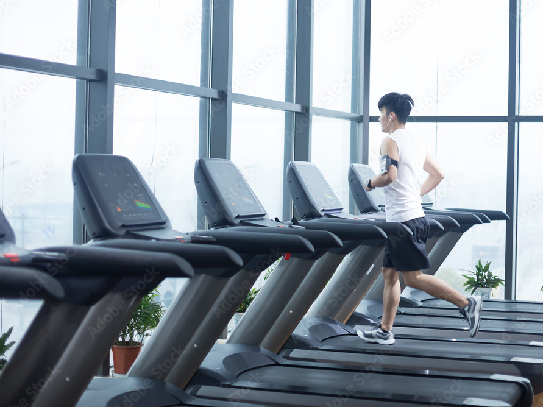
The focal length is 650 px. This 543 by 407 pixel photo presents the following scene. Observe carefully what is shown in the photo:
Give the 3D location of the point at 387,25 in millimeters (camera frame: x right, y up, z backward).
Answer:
(1163, 1781, -6473)

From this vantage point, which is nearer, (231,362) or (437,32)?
(231,362)

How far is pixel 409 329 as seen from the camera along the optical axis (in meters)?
4.13

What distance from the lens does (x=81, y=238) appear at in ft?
10.8

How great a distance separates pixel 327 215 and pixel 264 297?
642 mm

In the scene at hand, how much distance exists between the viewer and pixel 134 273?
1672 millimetres

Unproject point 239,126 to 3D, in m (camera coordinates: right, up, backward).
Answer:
(-0.23, 0.55, -4.60)

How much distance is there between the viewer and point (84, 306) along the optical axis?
1.77 metres

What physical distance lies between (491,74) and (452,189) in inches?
45.9

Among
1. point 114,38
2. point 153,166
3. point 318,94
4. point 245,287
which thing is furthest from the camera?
point 318,94

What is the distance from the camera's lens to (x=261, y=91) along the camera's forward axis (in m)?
4.94

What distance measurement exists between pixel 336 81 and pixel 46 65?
12.1ft

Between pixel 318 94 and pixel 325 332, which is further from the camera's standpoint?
pixel 318 94

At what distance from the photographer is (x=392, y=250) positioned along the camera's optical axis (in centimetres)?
346

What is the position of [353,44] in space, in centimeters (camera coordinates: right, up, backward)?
(82, 160, -653)

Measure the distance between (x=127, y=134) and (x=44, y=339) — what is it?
1975mm

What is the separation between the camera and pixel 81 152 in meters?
3.30

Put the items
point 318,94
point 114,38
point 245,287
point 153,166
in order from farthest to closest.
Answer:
point 318,94 → point 153,166 → point 114,38 → point 245,287

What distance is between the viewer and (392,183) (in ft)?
11.4

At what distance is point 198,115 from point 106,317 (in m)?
2.44

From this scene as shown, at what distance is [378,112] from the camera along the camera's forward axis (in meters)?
6.44

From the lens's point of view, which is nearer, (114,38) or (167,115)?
(114,38)

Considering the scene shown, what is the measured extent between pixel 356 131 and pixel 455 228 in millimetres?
2022
